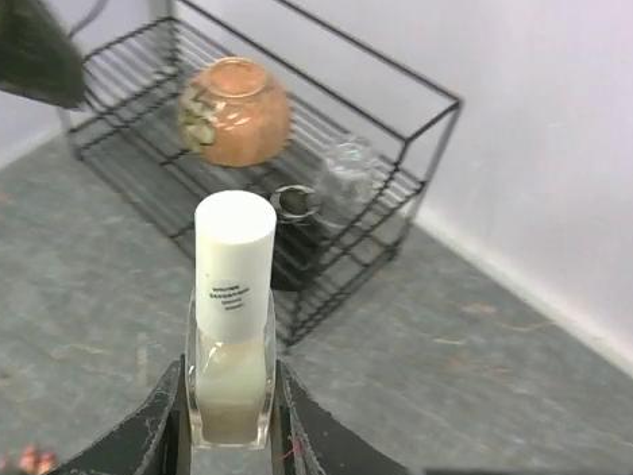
Question: Which is longer, physically speaking: the white cap seen at (235, 220) or the orange round jar? Return JSON.
Answer: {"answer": "orange round jar"}

Question: Going by the picture alone, is the white cap seen at (235, 220) up or down from the orange round jar? One word. Return JSON.
Answer: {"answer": "down"}

Question: Tell me whether the orange round jar has to head closer to the camera or farther from the camera to reach the white cap seen at (235, 220). Return JSON.
Answer: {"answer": "closer"}

